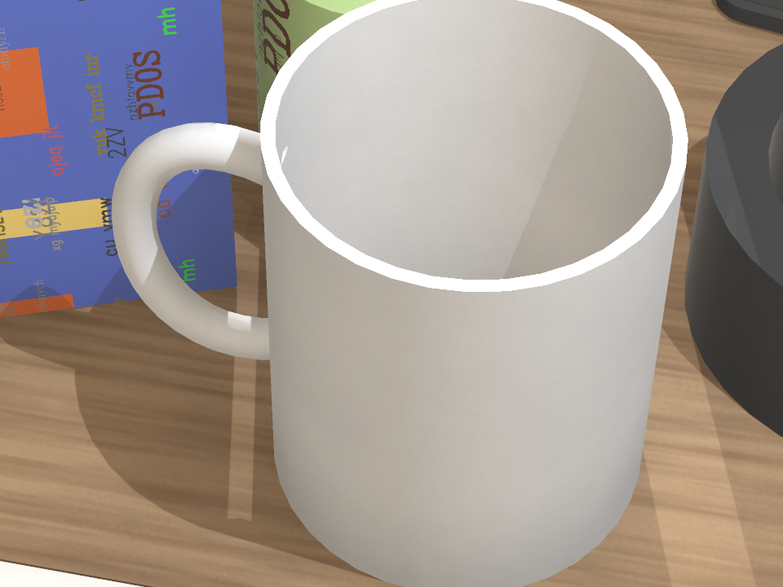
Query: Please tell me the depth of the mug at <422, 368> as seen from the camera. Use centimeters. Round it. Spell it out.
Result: forty-seven centimetres
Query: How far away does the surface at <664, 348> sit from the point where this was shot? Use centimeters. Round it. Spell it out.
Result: fifty-eight centimetres
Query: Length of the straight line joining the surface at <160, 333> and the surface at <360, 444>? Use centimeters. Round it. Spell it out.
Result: ten centimetres
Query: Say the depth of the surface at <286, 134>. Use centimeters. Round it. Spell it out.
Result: fifty centimetres
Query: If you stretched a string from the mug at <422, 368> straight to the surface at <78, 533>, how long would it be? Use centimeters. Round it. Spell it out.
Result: eleven centimetres
